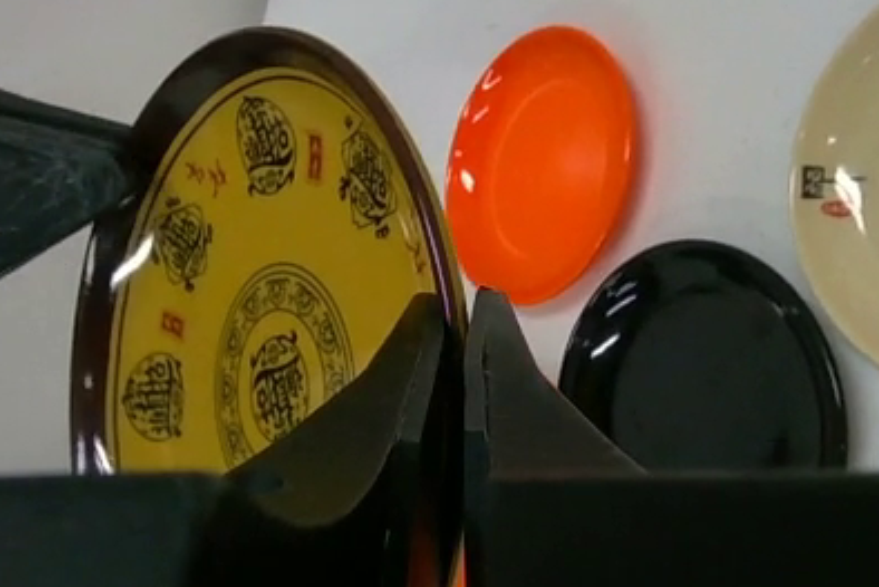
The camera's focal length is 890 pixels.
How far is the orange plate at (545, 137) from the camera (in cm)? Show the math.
Real size ≈ 14.8 cm
Opposite edges: (480, 285), (600, 45)
Size in pixels = √((600 − 480)² + (285 − 45)²) = 268 px
Depth = focal length × real size / size in pixels = 890 × 14.8 / 268 = 49.1 cm
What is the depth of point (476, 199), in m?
0.52
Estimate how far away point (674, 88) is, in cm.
41.8
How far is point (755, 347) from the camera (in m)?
0.35
